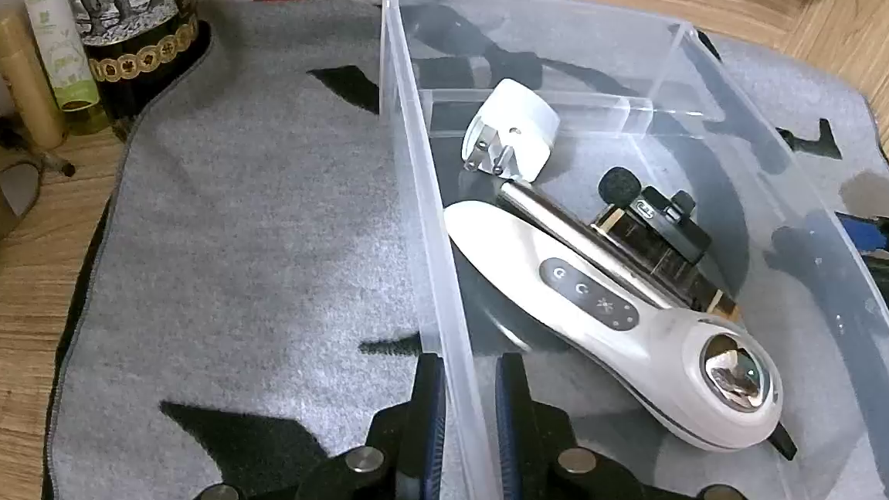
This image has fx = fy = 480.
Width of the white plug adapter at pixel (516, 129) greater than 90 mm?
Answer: no
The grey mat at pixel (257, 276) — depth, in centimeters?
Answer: 17.6
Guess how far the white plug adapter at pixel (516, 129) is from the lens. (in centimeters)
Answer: 20.1
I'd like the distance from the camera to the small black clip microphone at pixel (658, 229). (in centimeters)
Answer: 20.1
